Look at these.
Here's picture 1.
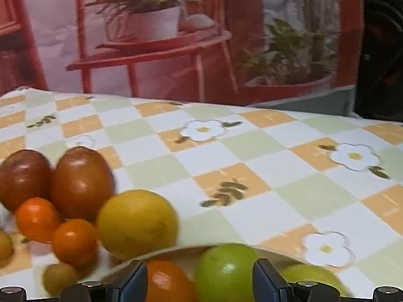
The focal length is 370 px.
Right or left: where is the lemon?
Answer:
left
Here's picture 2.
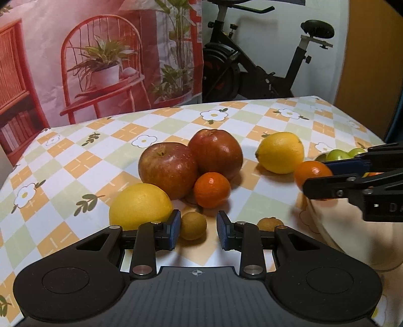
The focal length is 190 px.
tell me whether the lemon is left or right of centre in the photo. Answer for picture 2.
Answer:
left
